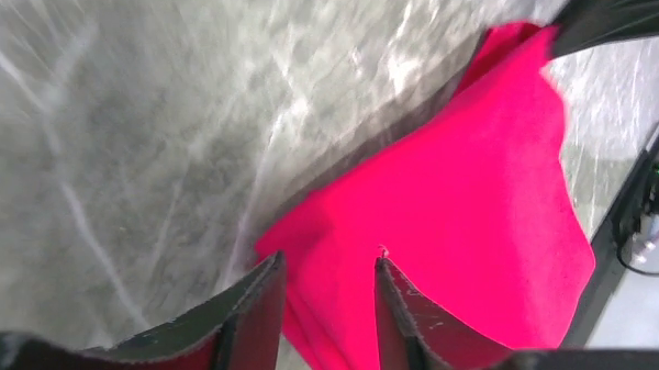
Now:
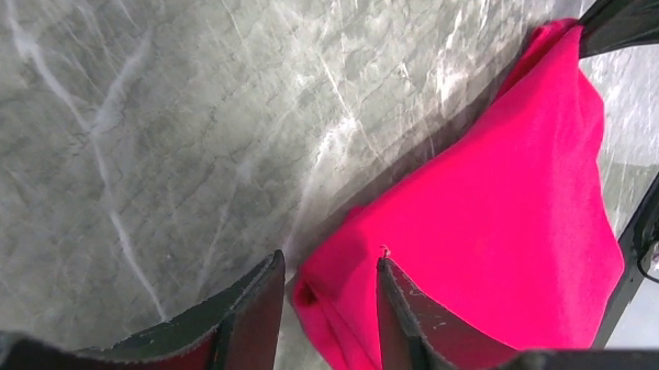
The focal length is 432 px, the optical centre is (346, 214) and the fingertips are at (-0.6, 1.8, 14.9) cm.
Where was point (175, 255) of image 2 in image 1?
[130, 228]
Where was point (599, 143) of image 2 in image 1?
[561, 141]
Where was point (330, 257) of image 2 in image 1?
[288, 237]
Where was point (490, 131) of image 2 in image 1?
[451, 122]
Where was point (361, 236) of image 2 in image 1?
[322, 218]
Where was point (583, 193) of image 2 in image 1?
[547, 189]
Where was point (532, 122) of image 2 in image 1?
[492, 118]
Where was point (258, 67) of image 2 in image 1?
[206, 52]
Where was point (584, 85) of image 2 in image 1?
[544, 85]
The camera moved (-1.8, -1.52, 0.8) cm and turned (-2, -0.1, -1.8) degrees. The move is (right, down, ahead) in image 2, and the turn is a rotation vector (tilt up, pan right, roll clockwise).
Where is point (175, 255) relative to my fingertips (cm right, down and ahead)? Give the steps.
Same point in image 1: (130, 228)
Lens distortion: small
With the camera's turn undone = (130, 228) rotated by (2, 0.1, 1.8) degrees = (131, 206)
Disparity in y = 206 − 255 = -49 px
Pixels from centre = 206 − 214 = -8 px
Depth = (focal length × move down − pixels from centre × move ahead) ÷ disparity = (432 × (-1.52) − (-8) × 0.8) ÷ (-49) = (-656.64 − (-6.4)) ÷ (-49) = -650.24 ÷ (-49) = 13.3 cm
Right of the camera = (x − centre x) × depth ÷ focal length = (175 − 346) × 13.3 ÷ 432 = -5.3 cm
Down from the camera = (y − centre y) × depth ÷ focal length = (255 − 214) × 13.3 ÷ 432 = 1.3 cm
Offset = (right, down, depth) − fingertips = (-5.3, 1.3, 13.3) − (-0.6, 1.8, 14.9) = (-4.7, -0.5, -1.6) cm
Would closing now pinch that exact spot? maybe
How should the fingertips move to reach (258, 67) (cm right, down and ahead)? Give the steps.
Same point in image 1: (206, 52)
Lens distortion: small
With the camera's turn undone = (206, 52) rotated by (2, 0.1, 1.8) degrees = (210, 30)
Disparity in x = 210 − 258 = -48 px
Pixels from centre = 210 − 346 = -136 px
Depth = (focal length × move right − pixels from centre × move ahead) ÷ disparity = (432 × (-1.8) − (-136) × 0.8) ÷ (-48) = (-777.6 − (-108.8)) ÷ (-48) = -668.8 ÷ (-48) = 13.9 cm
Right of the camera = (x − centre x) × depth ÷ focal length = (258 − 346) × 13.9 ÷ 432 = -2.8 cm
Down from the camera = (y − centre y) × depth ÷ focal length = (67 − 214) × 13.9 ÷ 432 = -4.7 cm
Offset = (right, down, depth) − fingertips = (-2.8, -4.7, 13.9) − (-0.6, 1.8, 14.9) = (-2.2, -6.5, -1.0) cm
Would closing now pinch that exact spot? no
